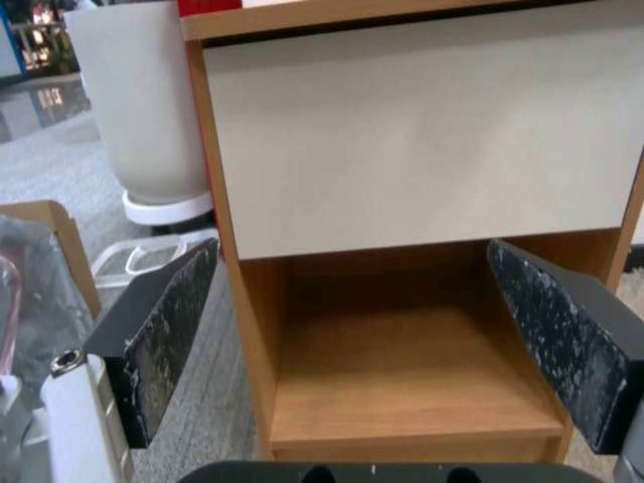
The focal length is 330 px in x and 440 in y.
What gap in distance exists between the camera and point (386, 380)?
47.6 centimetres

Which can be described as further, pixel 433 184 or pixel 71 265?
pixel 71 265

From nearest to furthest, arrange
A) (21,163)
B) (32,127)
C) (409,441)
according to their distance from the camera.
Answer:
(409,441) < (21,163) < (32,127)

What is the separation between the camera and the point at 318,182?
0.927ft

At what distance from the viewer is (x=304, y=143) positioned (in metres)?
0.270

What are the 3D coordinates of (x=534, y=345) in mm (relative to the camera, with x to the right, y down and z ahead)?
(63, 23, 97)

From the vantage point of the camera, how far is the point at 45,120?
9.413 ft

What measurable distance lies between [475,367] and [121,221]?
1174mm

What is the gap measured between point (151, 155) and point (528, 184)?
0.881m

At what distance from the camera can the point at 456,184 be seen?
28.3 cm

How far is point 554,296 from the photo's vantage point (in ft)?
0.291

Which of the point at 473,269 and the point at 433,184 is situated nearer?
the point at 433,184

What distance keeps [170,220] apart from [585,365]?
39.65 inches

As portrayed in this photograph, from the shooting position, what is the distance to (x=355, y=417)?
0.435 m

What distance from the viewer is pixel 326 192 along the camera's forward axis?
28.6cm

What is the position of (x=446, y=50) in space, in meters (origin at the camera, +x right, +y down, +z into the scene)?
(0.093, -0.106, 0.243)

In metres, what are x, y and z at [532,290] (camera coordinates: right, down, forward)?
(0.063, 0.011, 0.098)

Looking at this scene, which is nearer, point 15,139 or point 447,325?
point 447,325

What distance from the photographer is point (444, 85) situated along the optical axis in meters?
0.252

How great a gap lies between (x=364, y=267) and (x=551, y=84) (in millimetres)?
443

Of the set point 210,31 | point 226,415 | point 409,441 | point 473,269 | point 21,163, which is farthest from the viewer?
point 21,163

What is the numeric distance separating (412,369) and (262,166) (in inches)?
13.29

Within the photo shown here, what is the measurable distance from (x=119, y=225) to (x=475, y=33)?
4.015 ft
